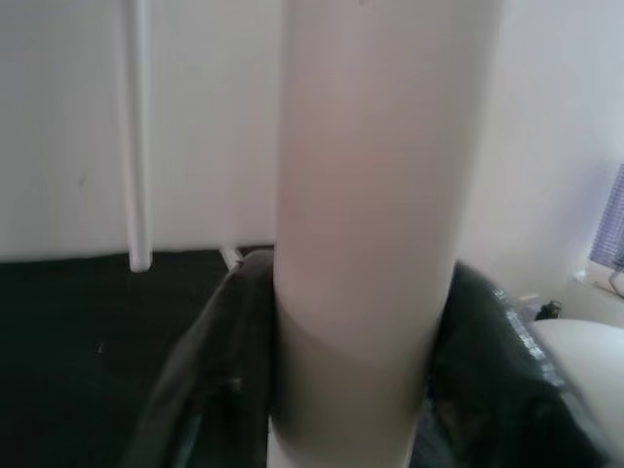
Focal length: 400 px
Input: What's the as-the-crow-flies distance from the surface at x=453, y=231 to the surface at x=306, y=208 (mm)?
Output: 24 mm.
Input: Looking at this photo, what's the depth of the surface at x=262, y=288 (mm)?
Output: 69 mm.
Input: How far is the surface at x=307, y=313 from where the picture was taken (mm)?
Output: 66 mm.
